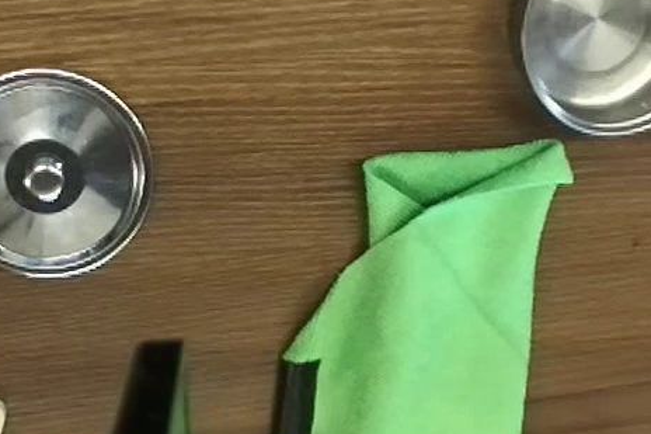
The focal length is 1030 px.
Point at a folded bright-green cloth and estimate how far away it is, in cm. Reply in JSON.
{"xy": [435, 357], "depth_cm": 51.5}
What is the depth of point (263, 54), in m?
0.461
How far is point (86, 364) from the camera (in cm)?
50.2
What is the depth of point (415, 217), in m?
0.472
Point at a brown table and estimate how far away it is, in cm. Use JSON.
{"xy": [239, 6], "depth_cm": 45.3}
